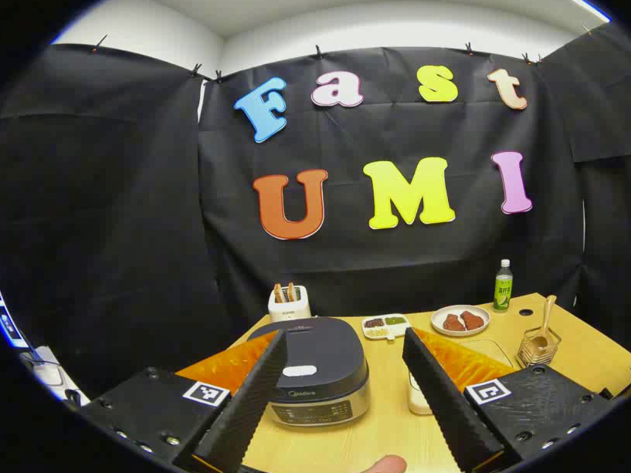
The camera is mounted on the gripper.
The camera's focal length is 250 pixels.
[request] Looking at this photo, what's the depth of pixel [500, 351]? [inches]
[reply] About 16 in
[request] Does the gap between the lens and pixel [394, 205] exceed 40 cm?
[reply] Yes
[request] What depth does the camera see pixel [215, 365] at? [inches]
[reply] About 4 in
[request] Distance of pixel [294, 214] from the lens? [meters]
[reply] About 0.95 m
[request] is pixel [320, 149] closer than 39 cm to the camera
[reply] No
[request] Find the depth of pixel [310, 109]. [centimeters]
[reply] About 91 cm
